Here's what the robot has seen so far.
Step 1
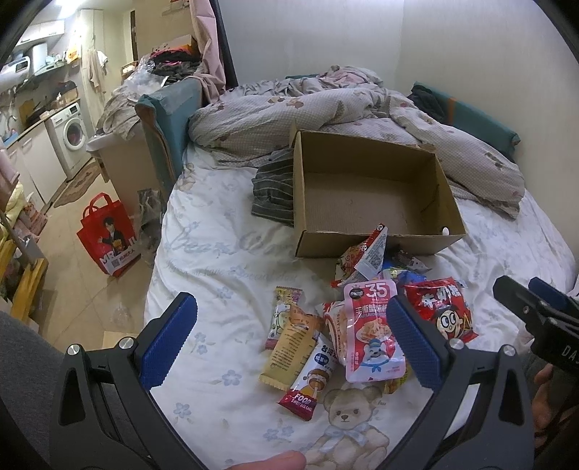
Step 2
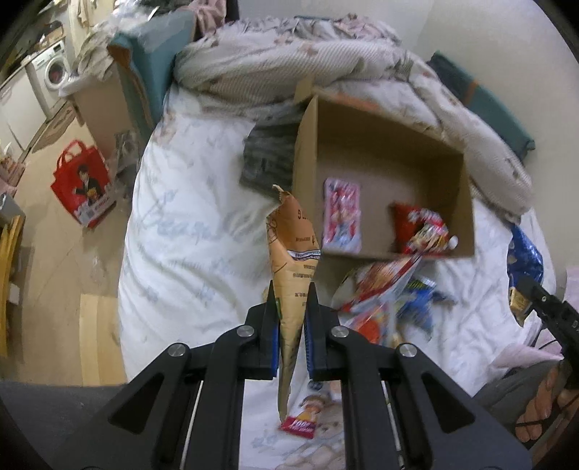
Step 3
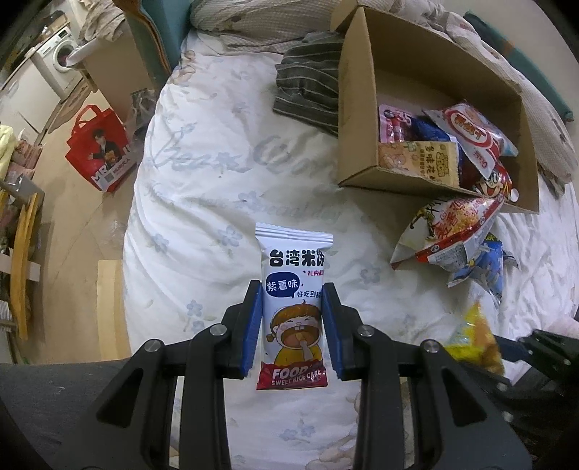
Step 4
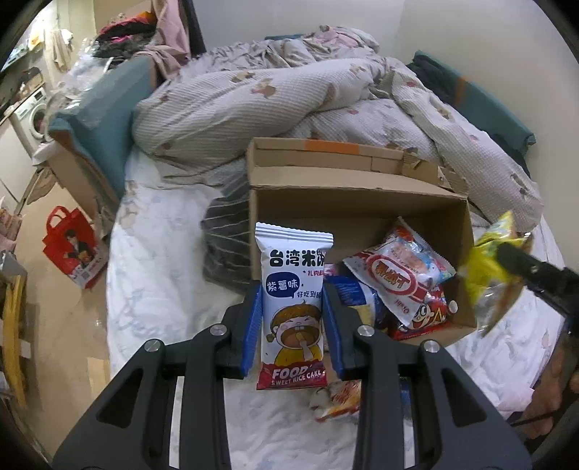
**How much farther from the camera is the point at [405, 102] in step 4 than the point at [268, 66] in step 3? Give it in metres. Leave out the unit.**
0.196

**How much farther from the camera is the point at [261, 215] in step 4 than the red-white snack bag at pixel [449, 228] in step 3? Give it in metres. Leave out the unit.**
0.102

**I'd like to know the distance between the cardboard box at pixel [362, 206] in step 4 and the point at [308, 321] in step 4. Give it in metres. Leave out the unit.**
0.186

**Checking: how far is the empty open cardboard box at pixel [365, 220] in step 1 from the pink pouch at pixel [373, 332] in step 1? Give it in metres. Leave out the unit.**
0.239

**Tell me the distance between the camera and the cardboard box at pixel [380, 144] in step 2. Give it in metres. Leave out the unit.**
0.318

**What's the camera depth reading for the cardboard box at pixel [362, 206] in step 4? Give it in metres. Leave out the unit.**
0.260

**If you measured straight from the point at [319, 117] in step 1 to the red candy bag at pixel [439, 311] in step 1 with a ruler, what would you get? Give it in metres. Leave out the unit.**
0.531

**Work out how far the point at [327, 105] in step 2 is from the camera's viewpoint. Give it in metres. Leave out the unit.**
0.240

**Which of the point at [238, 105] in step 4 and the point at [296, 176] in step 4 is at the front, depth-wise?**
point at [296, 176] in step 4

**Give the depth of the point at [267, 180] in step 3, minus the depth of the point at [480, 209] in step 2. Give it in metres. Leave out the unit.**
-0.198

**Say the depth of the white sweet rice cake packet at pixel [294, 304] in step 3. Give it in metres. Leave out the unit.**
0.109

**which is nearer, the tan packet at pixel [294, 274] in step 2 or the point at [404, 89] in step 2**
tan packet at pixel [294, 274] in step 2

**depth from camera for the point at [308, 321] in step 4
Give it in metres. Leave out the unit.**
0.110

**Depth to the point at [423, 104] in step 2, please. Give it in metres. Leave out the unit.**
0.488

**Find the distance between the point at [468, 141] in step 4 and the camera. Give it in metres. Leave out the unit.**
0.351

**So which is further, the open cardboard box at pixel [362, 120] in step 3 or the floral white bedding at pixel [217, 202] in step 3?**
floral white bedding

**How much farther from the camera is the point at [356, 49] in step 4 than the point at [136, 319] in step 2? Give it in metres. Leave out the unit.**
0.632

